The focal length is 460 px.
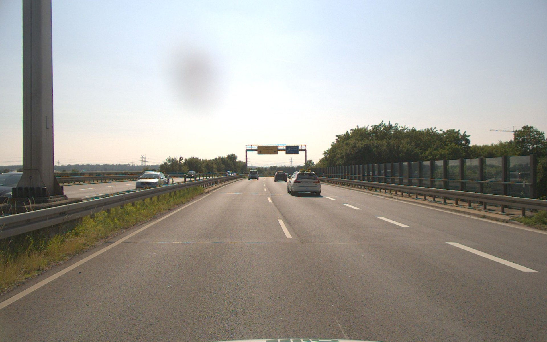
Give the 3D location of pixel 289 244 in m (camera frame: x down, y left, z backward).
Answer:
(1.53, -0.25, -9.71)

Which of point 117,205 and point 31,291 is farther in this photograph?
point 117,205

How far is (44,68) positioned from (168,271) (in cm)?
477

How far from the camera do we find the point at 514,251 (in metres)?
9.33

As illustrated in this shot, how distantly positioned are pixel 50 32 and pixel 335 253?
22.9 ft

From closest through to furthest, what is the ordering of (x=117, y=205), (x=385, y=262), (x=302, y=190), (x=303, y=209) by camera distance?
(x=385, y=262), (x=117, y=205), (x=303, y=209), (x=302, y=190)

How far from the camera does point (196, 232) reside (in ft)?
37.0

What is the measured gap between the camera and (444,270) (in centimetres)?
732

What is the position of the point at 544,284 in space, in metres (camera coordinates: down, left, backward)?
(1.56, -3.77, -6.49)

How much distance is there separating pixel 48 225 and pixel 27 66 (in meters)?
2.96

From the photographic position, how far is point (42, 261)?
7199 millimetres

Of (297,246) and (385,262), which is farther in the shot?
(297,246)

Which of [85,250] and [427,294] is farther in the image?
[85,250]

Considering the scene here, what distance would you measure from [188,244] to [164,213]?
688 centimetres

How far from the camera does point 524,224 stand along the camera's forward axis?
14.5 m

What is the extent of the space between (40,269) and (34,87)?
360 cm

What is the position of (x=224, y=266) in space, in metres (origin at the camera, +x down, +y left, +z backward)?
(1.50, 0.85, -7.39)

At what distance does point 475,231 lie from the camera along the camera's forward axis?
12553mm

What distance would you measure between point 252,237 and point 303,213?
6.45 m

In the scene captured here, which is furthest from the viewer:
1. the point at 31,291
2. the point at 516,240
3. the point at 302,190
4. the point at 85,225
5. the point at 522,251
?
the point at 302,190

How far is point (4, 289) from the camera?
5.79m

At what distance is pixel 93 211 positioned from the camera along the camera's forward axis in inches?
408

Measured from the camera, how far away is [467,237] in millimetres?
11185
